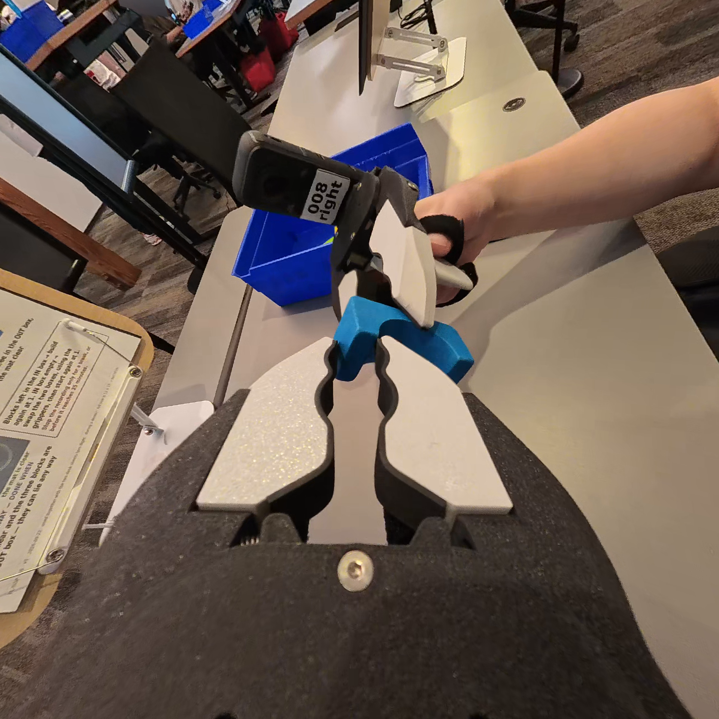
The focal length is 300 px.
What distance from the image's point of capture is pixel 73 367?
342 millimetres

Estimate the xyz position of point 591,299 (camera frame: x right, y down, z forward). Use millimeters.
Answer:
(249, -64, 323)

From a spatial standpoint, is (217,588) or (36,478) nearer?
(217,588)

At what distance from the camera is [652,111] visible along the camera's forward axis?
0.874ft

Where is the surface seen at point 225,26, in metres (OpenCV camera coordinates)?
(-1.501, -3.721, 3.373)

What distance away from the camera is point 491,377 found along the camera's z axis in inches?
12.98

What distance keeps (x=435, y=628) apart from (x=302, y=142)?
110.6cm

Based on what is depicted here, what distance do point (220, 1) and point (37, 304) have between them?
4.800 metres

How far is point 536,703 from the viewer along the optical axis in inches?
1.48

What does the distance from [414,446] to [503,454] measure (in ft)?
0.073

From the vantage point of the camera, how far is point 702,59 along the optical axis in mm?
1247

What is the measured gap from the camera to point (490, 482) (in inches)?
2.69

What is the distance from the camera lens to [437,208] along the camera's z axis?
0.220 m

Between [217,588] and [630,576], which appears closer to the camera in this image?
[217,588]

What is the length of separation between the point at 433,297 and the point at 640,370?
10.26 inches

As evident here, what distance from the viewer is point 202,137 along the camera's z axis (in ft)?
3.760

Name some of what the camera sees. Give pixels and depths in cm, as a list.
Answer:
- counter (564,408): 28.8 cm

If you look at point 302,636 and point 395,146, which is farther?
point 395,146
